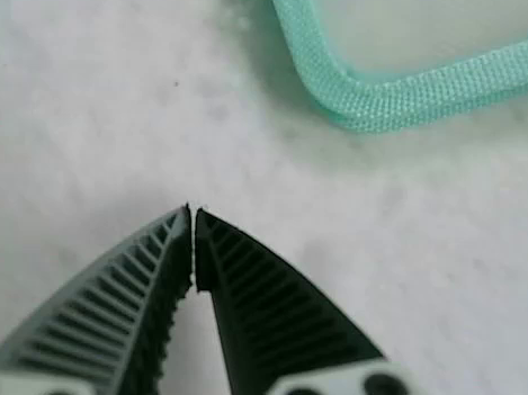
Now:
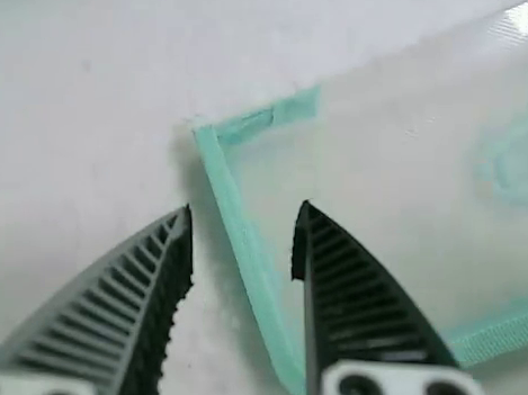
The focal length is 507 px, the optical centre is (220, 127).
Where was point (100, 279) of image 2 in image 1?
on the gripper
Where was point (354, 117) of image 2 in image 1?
out of view
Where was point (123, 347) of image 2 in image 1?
on the gripper
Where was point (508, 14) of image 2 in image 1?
out of view
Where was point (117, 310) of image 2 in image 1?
on the gripper
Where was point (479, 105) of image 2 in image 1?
out of view
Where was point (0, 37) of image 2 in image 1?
out of view
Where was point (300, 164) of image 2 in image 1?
out of view
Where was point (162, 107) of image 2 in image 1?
out of view
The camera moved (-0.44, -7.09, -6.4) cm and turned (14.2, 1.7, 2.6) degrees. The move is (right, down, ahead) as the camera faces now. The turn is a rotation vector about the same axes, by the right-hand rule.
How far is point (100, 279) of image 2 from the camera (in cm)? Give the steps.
Match in image 1: it moves with the camera, so can't triangulate
Depth ≈ 9.9 cm
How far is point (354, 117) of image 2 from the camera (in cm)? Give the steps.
Match in image 1: out of view, so can't triangulate
Depth ≈ 25.7 cm
